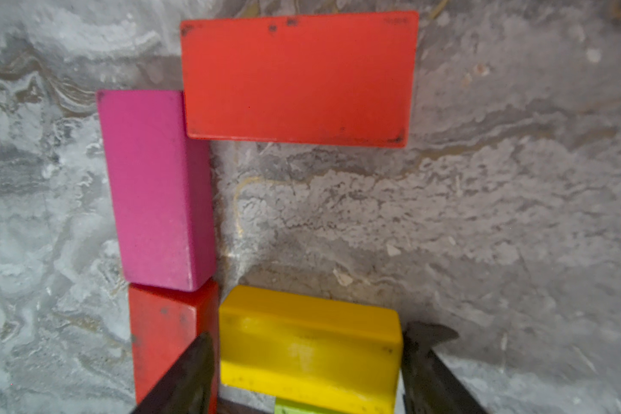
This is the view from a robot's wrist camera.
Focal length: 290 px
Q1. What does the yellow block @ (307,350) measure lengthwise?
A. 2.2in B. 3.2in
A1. A

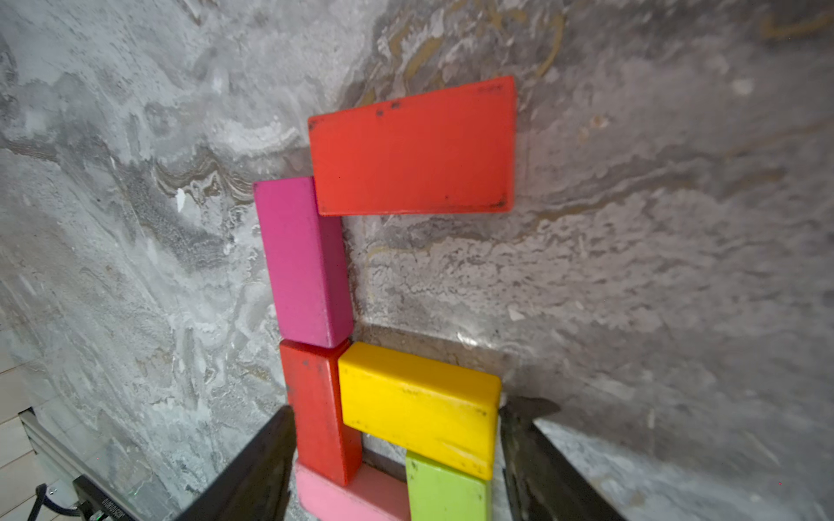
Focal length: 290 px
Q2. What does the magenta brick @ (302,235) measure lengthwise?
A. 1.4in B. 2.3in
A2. B

